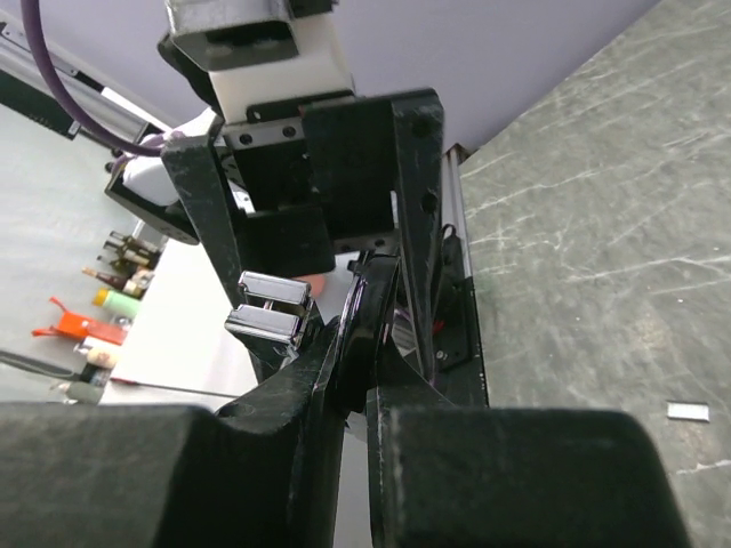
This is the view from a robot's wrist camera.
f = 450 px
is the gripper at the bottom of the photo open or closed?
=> it looks closed, or very nearly so.
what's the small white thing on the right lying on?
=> the grey marbled surface
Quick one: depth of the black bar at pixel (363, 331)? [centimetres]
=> 10.3 centimeters
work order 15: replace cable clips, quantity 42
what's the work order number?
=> 15
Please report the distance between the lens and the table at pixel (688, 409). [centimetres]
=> 32.8 centimeters
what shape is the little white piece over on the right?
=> a rectangle
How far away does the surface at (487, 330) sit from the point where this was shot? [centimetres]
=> 52.4 centimeters
